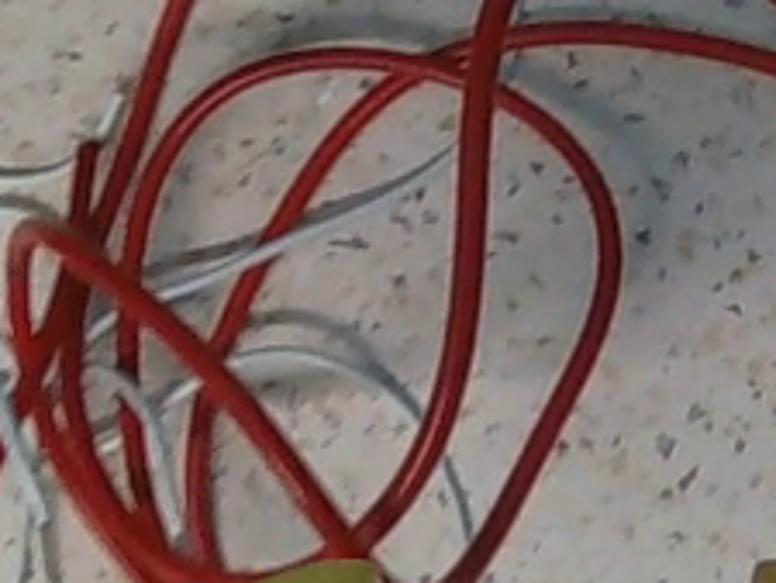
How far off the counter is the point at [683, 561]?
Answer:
around 0.0 cm
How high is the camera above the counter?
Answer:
around 18.5 cm
